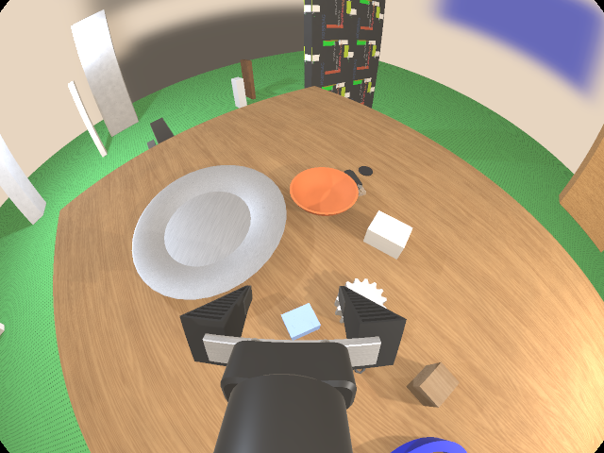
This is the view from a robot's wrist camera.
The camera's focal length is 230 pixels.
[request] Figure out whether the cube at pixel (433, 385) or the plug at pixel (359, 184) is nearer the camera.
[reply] the cube
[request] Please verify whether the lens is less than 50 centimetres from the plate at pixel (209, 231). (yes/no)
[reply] yes
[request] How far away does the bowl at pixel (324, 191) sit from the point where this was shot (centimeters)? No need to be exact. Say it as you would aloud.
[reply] thirty-three centimetres
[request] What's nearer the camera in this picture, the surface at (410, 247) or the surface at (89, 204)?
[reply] the surface at (410, 247)
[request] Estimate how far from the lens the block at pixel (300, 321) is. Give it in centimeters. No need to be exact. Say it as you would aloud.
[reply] twenty centimetres
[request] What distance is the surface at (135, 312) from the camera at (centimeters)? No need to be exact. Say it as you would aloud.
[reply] twenty-two centimetres
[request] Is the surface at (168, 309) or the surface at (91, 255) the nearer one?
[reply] the surface at (168, 309)
